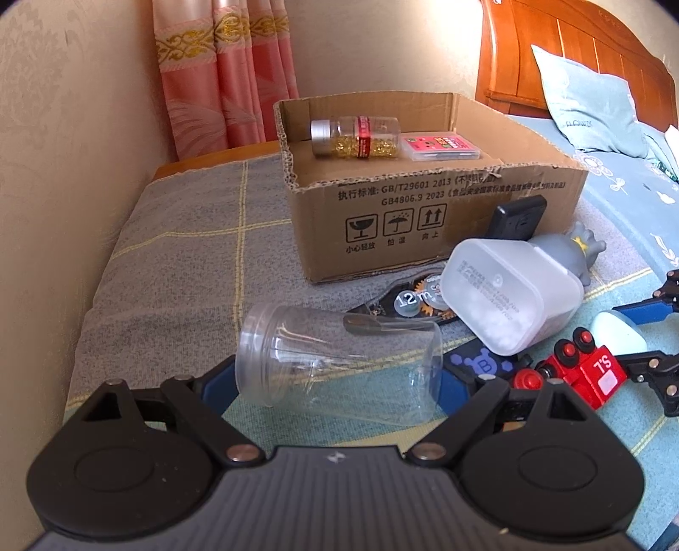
**the capsule bottle located at (356, 138) vs the bedspread located at (178, 263), which is further away**
capsule bottle

**distance camera the spot at (562, 157)
I need it in inches. Just the number.**
8.7

**Compute the norm of the vector from the capsule bottle located at (356, 138) to the cardboard box located at (424, 211). I need it in inches. Just the number.**
6.1

